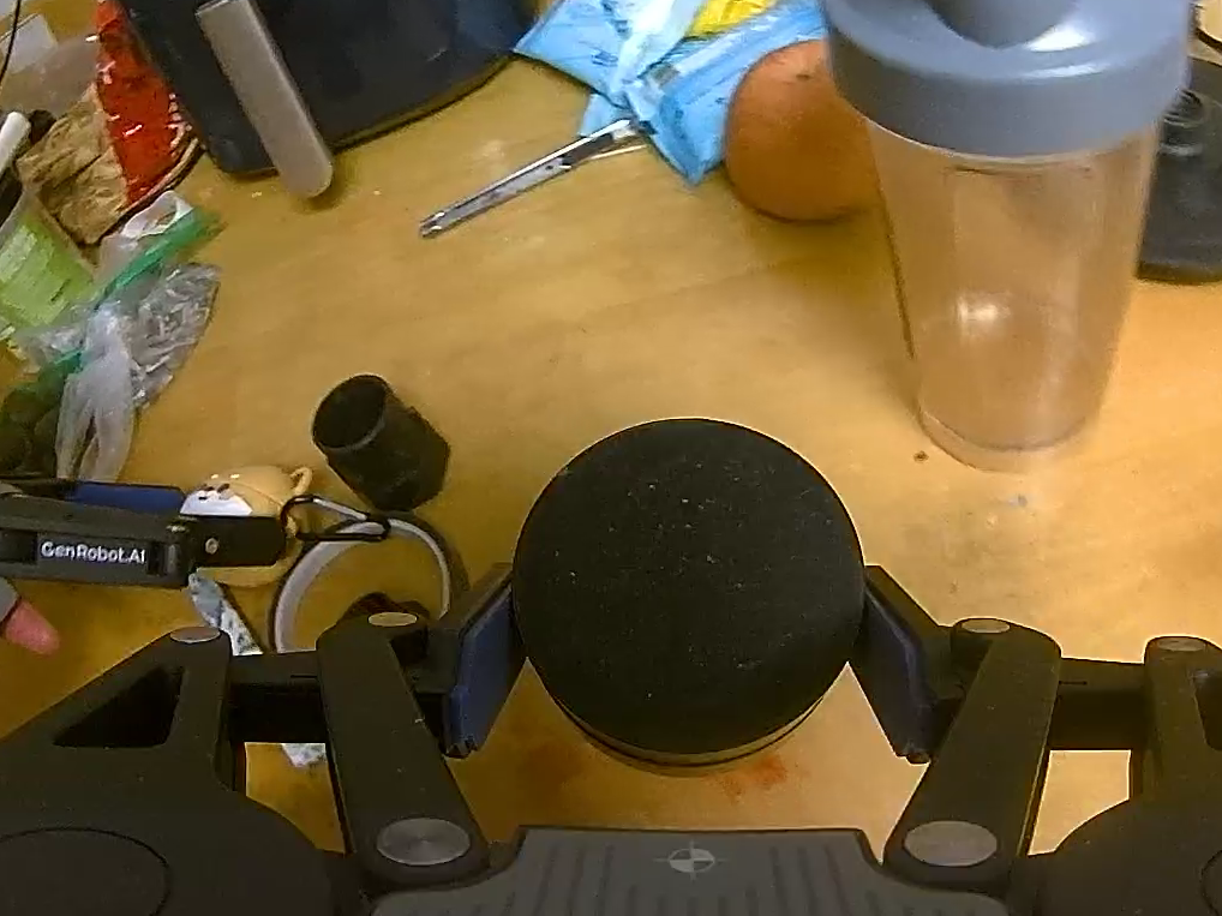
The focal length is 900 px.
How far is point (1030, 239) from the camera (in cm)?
21.3
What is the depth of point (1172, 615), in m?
0.255
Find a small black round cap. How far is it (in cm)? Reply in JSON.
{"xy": [688, 570], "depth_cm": 12.5}
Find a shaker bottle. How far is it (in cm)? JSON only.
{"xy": [1008, 34], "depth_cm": 16.5}
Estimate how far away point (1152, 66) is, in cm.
16.6
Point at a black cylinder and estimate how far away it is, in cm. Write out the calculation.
Location: (369, 435)
Endpoints: (326, 395), (432, 496)
Apparent size = sqrt((432 - 326)**2 + (496 - 395)**2) = 146 px
Actual size ~ 6.0 cm
Distance = focal length * actual size / apparent size = 900 * 6.0 / 146 = 37.0 cm
